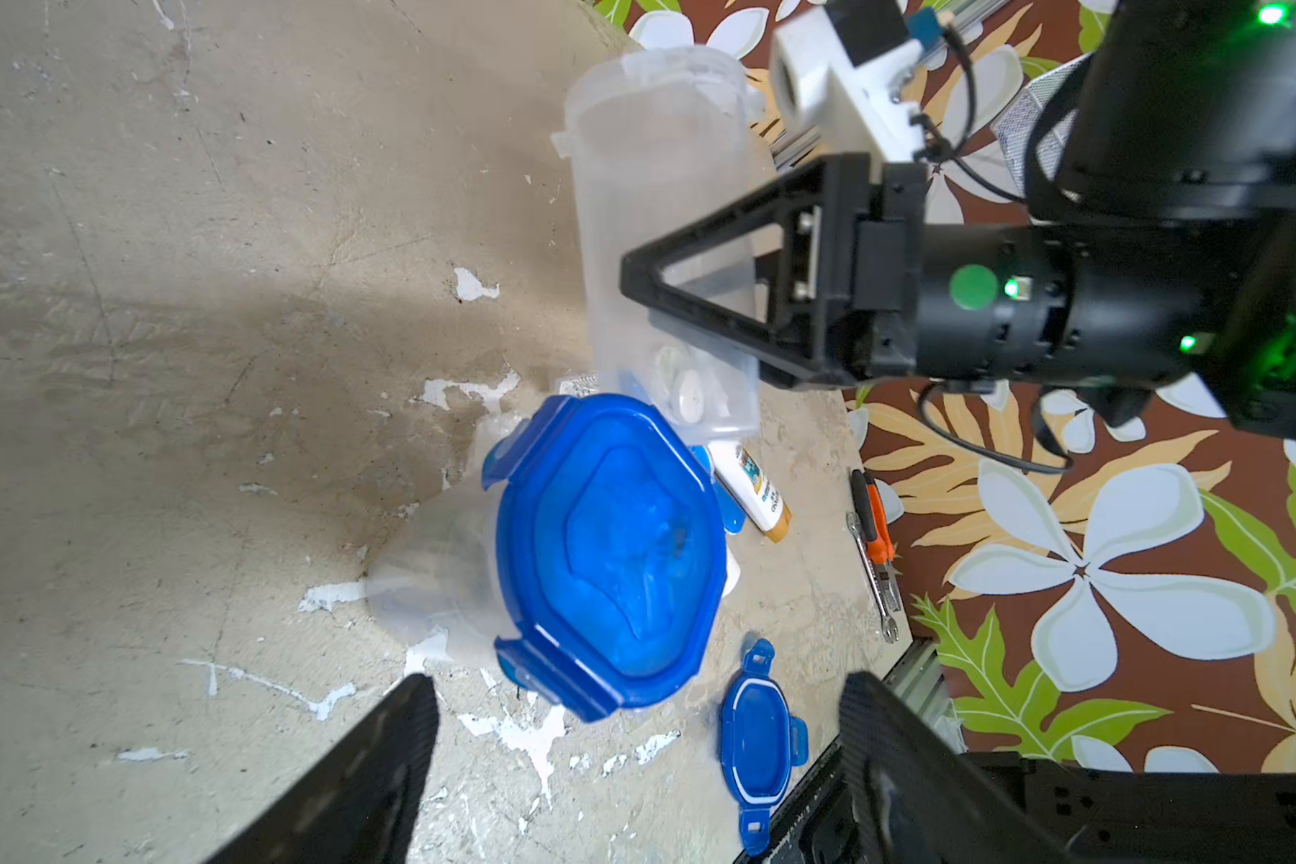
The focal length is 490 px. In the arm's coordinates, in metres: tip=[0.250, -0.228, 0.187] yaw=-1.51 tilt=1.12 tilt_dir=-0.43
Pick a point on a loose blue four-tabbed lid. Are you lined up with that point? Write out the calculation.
Loose blue four-tabbed lid: pixel (759, 736)
Spot straight below the gripper: (556, 697)
Error right in the image ≈ 0.287 m
Error up in the image ≈ -0.035 m
Image right, in the arm's axes = (cos(yaw), sin(yaw)) = (cos(-1.51), sin(-1.51)) = (0.061, -0.998)
Image up, in the arm's axes = (-sin(yaw), cos(yaw)) = (0.998, 0.061)
Move = error right · image right + error up · image up = 0.287 · (0.061, -0.998) + (-0.035) · (0.998, 0.061) = (-0.017, -0.289) m
New position = tip + move = (0.250, -0.228) + (-0.017, -0.289) = (0.233, -0.517) m
Distance to move = √((-0.017)² + (-0.289)²) = 0.289 m
Lined up (within 0.02 m)? 0.289 ≥ 0.02, so no
